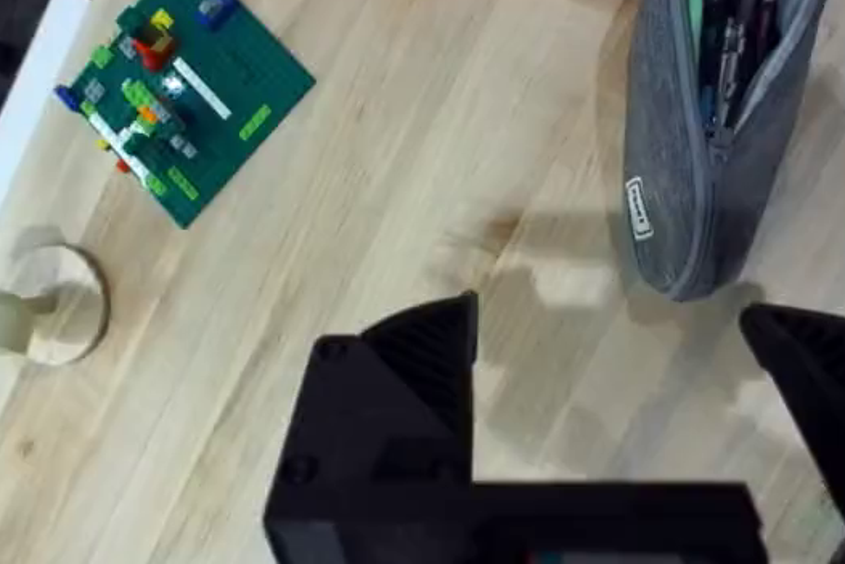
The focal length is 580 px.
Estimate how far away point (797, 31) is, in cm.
29.6
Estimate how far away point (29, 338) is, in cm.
47.2
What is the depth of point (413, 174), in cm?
43.6
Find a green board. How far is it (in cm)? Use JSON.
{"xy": [180, 97], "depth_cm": 46.6}
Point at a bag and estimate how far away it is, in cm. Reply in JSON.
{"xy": [701, 163], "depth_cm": 30.6}
